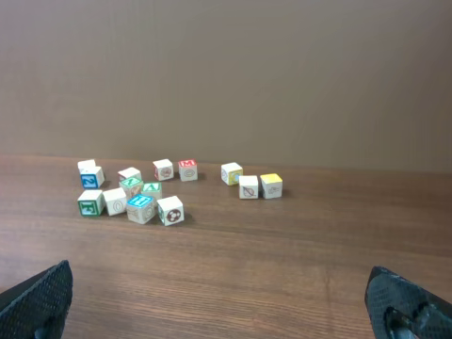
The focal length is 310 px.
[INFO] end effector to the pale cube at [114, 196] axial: 33.5cm
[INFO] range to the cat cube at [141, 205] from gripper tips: 36.6cm
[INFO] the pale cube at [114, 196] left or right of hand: left
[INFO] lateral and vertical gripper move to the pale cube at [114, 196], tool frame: left 16.3cm, down 16.1cm
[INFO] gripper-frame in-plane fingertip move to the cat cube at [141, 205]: left 11.4cm, down 16.1cm
